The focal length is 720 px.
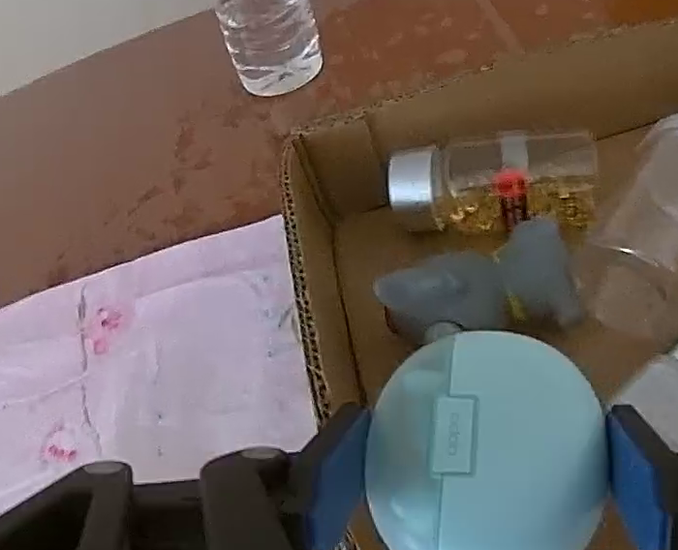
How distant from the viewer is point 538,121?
13.24 inches

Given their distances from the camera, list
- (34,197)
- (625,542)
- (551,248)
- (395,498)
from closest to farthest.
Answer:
(395,498) → (625,542) → (551,248) → (34,197)

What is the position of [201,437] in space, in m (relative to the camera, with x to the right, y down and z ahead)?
(-0.063, 0.071, 0.314)

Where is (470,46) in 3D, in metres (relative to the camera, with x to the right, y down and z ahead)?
(0.084, -0.152, 0.458)

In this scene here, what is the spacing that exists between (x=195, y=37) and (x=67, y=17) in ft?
2.54

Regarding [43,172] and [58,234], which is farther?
[43,172]

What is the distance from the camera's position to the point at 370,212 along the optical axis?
0.36m

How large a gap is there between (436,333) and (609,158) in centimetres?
15.4

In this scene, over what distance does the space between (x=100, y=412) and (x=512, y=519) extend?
10.34 inches

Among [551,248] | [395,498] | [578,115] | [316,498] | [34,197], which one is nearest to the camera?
[316,498]

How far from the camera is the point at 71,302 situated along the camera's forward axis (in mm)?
392

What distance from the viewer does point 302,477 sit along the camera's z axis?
0.365ft

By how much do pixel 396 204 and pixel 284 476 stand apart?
214 mm

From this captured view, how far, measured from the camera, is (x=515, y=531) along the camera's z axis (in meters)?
0.12

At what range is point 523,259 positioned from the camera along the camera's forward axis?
259 mm

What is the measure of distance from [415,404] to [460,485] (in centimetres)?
2.0

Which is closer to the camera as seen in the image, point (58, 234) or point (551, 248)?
point (551, 248)

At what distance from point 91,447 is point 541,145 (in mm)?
250

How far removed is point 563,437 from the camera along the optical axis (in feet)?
0.42

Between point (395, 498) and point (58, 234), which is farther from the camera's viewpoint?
point (58, 234)

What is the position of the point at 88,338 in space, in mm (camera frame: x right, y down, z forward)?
(-136, 34, 372)

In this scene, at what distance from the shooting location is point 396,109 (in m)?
0.33

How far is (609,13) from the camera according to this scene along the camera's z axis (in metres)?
0.45
